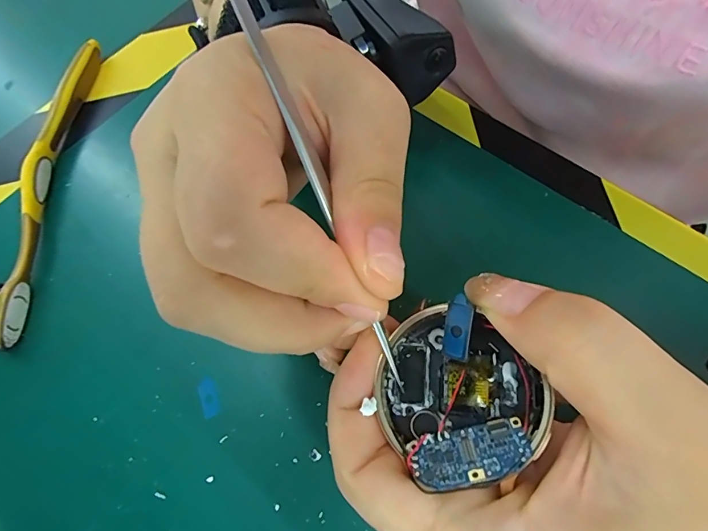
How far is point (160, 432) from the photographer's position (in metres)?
0.169

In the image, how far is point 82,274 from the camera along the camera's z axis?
0.201 m

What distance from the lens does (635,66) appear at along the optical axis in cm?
15.0

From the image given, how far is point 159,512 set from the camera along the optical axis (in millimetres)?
158

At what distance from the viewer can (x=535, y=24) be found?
0.525ft

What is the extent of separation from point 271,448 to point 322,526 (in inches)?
1.34

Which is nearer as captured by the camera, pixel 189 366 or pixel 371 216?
pixel 371 216

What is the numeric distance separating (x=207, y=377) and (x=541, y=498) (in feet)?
0.443

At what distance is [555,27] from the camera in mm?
159

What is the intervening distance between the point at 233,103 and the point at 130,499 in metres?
0.157

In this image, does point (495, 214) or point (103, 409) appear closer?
point (103, 409)

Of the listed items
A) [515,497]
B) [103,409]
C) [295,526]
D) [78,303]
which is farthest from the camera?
[78,303]

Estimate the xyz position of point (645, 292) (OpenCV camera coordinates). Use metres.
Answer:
(0.121, 0.011, 0.168)

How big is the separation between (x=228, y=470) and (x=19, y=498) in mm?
82

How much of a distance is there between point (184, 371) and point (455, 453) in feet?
0.414

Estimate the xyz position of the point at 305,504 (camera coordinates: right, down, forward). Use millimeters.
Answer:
(-18, 91, 155)

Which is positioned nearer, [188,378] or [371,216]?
[371,216]

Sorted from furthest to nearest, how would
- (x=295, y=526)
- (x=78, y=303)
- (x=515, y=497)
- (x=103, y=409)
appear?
1. (x=78, y=303)
2. (x=103, y=409)
3. (x=295, y=526)
4. (x=515, y=497)

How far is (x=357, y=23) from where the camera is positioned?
6.87 inches

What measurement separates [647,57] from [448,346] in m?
0.131

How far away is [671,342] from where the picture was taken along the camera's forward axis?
152mm

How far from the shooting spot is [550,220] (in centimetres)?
19.6

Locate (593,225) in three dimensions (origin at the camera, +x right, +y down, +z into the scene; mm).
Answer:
(113, -19, 190)
